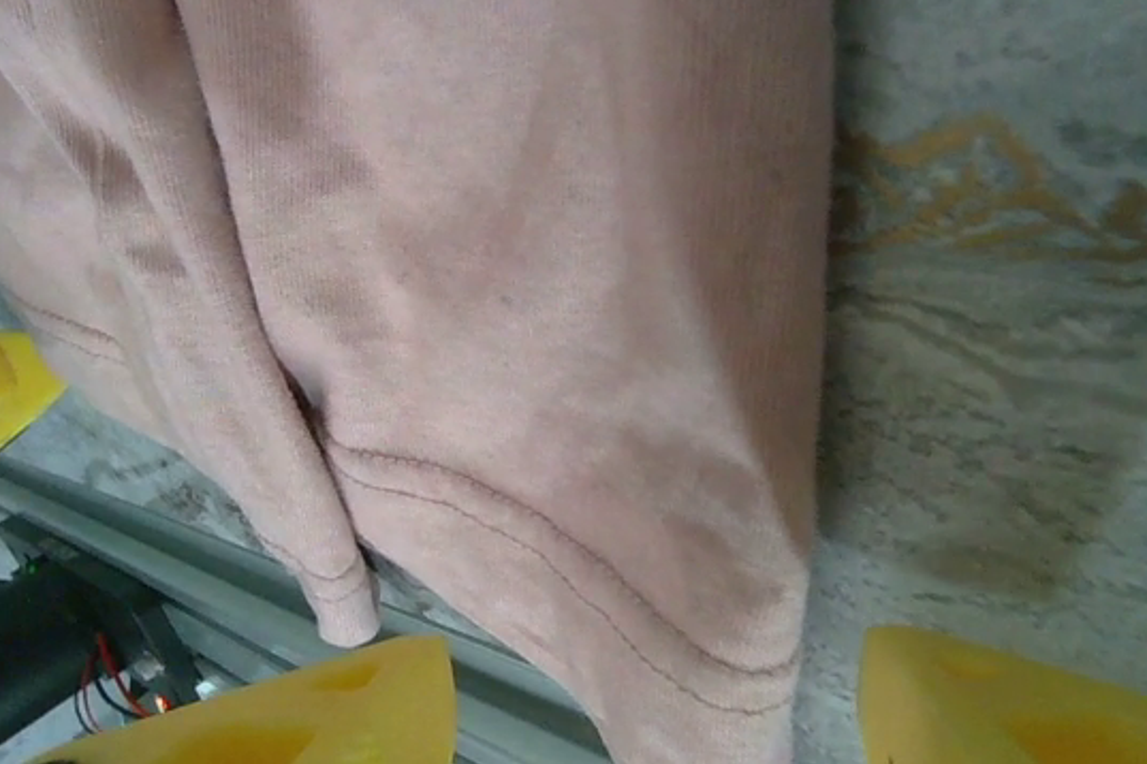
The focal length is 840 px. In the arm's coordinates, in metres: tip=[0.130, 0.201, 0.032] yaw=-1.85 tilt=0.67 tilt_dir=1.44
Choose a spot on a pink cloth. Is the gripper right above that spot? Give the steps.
Pink cloth: at (396, 167)
Where the gripper would land: (701, 622)
Error right in the image ≈ -0.053 m
Error up in the image ≈ 0.044 m
Image right, in the arm's axes = (cos(yaw), sin(yaw)) = (cos(-1.85), sin(-1.85)) = (-0.276, -0.961)
Image up, in the arm's axes = (-sin(yaw), cos(yaw)) = (0.961, -0.276)
Move = error right * image right + error up * image up = -0.053 * (-0.276, -0.961) + 0.044 * (0.961, -0.276) = (0.057, 0.039) m
New position = tip + move = (0.130, 0.201) + (0.057, 0.039) = (0.187, 0.240) m
Distance to move = sqrt(0.057^2 + 0.039^2) = 0.069 m
Lined up (within 0.02 m)? 0.069 >= 0.02, so no
